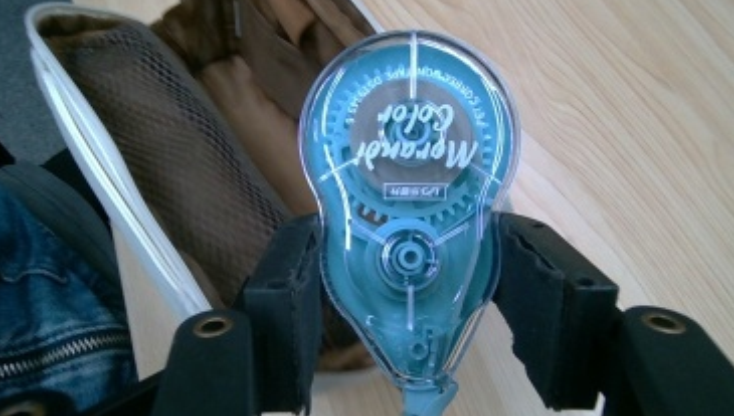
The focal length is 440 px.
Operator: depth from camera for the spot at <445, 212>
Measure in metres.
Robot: 0.092 metres
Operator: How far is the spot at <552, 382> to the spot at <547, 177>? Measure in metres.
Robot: 0.203 metres
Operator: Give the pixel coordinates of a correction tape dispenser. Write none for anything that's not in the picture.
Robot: <407, 224>
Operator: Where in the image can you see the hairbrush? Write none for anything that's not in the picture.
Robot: none
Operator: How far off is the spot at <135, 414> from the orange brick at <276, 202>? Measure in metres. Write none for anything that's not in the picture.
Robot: none
